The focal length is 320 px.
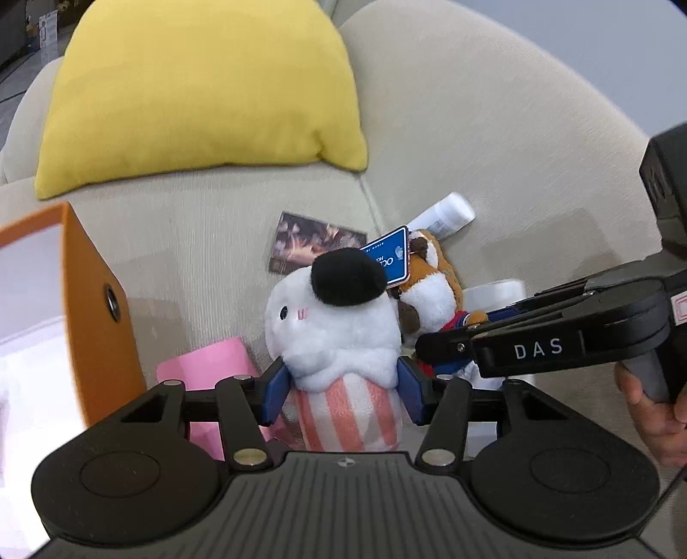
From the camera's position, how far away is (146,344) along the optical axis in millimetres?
211

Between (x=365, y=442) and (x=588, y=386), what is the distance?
20.5 centimetres

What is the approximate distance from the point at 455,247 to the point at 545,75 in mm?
214

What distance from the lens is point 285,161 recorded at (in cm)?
36.3

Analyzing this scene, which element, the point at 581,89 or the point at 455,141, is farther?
the point at 455,141

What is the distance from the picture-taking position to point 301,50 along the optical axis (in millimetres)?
310

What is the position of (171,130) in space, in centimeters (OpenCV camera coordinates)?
(-19.0, -16.7, 26.7)

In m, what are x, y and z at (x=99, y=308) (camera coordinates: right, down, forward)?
(-0.147, 0.010, 0.144)

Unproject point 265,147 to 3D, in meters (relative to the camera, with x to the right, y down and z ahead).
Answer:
(-0.100, -0.162, 0.330)

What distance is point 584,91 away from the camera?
204 mm

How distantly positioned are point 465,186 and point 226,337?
0.864ft

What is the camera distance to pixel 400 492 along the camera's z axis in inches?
2.02

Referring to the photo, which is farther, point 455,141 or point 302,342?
point 455,141

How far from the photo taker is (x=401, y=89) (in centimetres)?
36.2

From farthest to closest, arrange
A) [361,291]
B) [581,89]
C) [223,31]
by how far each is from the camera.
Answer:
[223,31]
[581,89]
[361,291]

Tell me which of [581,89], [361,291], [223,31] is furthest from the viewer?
[223,31]

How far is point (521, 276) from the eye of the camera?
0.260 m

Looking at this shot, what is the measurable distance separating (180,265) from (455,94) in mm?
337

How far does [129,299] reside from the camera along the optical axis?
0.732 feet

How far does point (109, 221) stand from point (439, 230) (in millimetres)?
328

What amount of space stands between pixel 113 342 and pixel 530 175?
0.347 metres

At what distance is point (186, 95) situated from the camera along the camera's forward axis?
0.261 meters
